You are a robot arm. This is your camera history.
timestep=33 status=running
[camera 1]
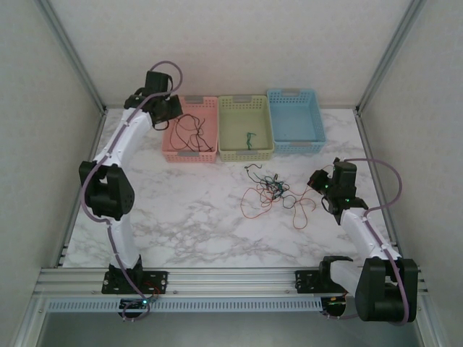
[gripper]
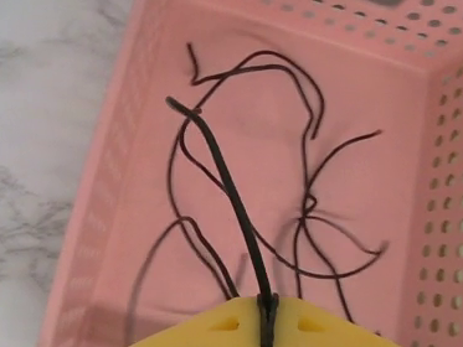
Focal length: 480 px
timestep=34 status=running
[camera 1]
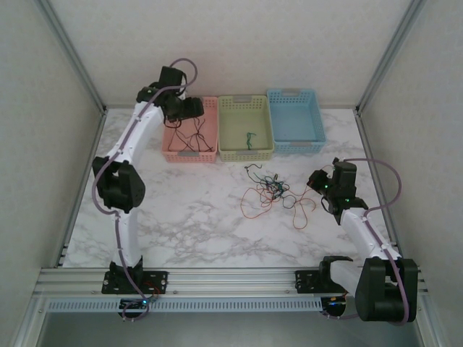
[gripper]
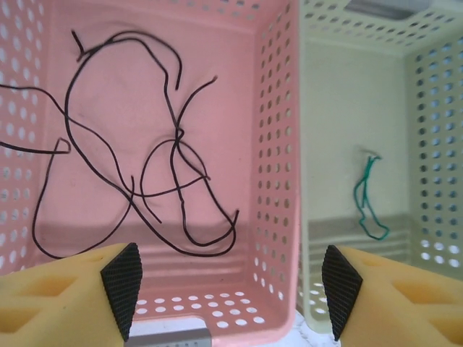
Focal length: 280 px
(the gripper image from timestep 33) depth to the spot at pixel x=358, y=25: 311 mm
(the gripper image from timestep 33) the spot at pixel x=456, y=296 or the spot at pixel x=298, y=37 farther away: the spot at pixel x=298, y=37
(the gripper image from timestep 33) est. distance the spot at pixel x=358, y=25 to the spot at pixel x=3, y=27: 221 mm
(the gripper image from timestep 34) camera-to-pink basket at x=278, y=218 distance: 239 mm
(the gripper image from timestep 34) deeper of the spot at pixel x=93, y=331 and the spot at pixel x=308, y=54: the spot at pixel x=308, y=54
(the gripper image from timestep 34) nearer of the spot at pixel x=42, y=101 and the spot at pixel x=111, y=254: the spot at pixel x=111, y=254
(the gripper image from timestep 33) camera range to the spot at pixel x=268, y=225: 304 mm
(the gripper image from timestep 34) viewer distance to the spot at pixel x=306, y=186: 218 mm
